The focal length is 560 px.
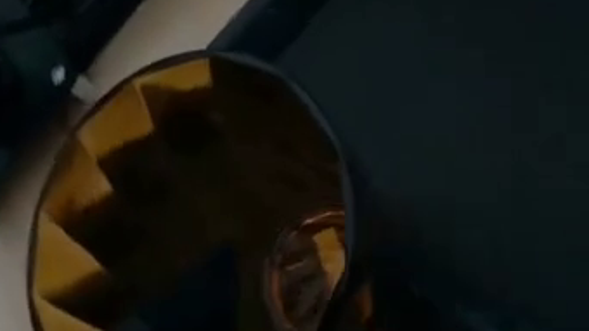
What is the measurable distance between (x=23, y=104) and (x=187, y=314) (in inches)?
10.38

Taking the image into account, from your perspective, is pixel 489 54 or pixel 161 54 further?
pixel 161 54

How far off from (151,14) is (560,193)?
0.718ft

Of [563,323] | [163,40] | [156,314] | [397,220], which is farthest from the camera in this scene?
[163,40]

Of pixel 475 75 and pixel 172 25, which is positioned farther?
pixel 172 25

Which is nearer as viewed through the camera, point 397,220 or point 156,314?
point 156,314

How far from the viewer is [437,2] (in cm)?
23.4

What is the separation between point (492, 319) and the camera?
74mm

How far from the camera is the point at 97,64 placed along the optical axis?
30.9 cm

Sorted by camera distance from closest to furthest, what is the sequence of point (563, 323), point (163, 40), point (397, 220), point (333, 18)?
point (563, 323) → point (397, 220) → point (333, 18) → point (163, 40)

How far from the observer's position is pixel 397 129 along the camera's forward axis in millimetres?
226

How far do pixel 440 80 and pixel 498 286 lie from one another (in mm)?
82

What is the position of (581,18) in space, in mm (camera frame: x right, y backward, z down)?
(103, -208, -53)

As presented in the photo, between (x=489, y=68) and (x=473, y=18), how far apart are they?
23mm

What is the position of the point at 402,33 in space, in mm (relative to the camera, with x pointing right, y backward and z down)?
(45, -237, -55)

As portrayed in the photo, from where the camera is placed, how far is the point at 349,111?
237 mm

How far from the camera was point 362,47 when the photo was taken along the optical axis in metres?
0.243

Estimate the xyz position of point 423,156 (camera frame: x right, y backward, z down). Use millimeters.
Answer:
(49, -218, -3)

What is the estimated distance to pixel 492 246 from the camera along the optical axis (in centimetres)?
19.9

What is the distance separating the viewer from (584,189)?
191 millimetres

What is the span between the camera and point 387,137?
22.7 centimetres

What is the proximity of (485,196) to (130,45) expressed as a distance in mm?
201
